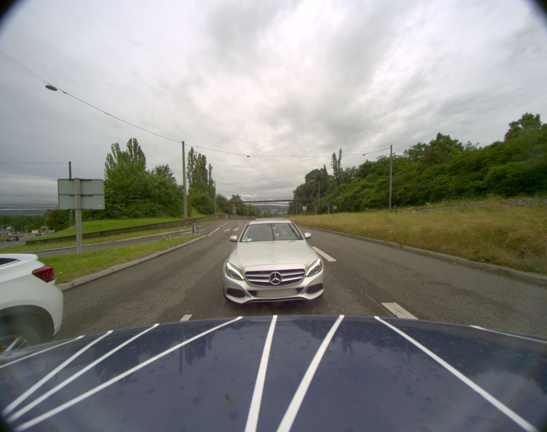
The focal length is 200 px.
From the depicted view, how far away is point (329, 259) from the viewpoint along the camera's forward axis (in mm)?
7093

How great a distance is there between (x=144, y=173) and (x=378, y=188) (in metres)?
41.8

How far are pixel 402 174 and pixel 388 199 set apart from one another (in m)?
11.9

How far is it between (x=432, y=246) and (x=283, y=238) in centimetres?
572

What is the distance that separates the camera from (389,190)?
33950 millimetres

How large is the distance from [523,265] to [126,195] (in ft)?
114

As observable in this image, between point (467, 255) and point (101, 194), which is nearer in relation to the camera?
point (467, 255)

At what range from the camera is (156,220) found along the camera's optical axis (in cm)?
2466

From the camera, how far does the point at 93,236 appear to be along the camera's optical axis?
1881cm

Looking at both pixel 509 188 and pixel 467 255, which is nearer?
pixel 467 255

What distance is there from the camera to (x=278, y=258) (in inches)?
143

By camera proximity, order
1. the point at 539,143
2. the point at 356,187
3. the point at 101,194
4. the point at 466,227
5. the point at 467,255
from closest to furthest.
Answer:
the point at 467,255, the point at 466,227, the point at 101,194, the point at 539,143, the point at 356,187

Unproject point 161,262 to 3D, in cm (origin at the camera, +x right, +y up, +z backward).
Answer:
(-433, -178, -765)

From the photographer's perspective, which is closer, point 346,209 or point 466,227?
point 466,227

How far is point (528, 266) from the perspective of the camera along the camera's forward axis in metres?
4.30

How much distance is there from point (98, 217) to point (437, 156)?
51971 millimetres

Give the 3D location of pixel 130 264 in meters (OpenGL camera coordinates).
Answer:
(-4.97, -1.67, -6.91)

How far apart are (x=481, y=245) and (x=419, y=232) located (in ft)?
6.95

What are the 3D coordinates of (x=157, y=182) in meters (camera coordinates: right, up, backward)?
(-17.28, 5.05, -29.75)

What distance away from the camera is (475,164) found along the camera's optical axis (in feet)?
79.0

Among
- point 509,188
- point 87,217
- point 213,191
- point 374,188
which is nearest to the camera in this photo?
point 509,188

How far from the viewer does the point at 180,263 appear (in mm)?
7171

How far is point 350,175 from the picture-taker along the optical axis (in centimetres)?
7845
